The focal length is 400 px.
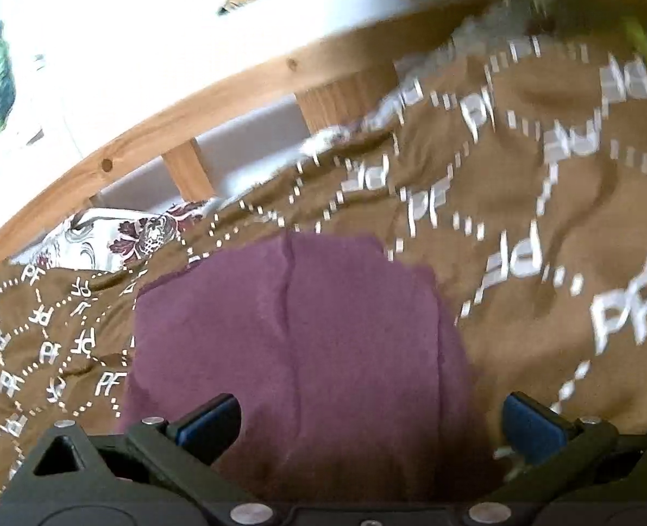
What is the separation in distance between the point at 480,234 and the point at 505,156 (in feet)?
0.159

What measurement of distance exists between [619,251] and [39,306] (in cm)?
57.8

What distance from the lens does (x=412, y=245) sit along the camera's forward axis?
0.235 metres

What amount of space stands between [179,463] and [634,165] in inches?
8.05

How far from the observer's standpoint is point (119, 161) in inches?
19.08

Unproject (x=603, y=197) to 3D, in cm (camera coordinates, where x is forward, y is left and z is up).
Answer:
(14.9, -12.3, 3.2)

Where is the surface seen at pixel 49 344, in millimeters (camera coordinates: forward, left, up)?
(389, 323, -85)

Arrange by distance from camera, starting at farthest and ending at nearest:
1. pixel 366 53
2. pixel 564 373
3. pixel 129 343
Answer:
pixel 366 53, pixel 129 343, pixel 564 373

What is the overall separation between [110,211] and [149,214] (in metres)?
0.062

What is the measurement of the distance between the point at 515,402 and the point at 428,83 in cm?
22.9

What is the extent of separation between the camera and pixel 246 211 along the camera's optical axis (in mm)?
358

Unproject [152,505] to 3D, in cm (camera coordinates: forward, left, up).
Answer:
(5.5, 3.0, -3.9)

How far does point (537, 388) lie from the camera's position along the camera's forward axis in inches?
5.11

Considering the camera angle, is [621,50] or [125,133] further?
[125,133]

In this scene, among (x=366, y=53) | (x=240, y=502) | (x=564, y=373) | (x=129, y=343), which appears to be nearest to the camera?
(x=240, y=502)

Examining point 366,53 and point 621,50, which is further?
point 366,53

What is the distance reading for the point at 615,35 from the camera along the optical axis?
0.181m

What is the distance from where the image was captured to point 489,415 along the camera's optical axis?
0.136 metres

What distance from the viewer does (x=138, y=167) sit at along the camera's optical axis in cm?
50.2

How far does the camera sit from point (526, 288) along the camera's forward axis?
16.5 centimetres

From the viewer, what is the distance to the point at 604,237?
143mm

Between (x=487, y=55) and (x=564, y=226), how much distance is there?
0.467ft

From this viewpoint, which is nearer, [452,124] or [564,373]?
[564,373]
